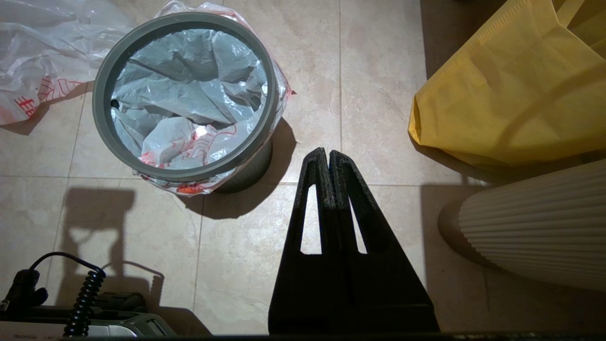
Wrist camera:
* **point (539, 230) range from camera (centimeters):** 40
* **depth to point (62, 66) (centimeters):** 68
* **distance point (4, 250) to point (366, 51) (centimeters):** 93
* **camera-to-point (366, 51) distance (centimeters):** 75
* **camera depth of point (150, 75) (centimeters):** 49
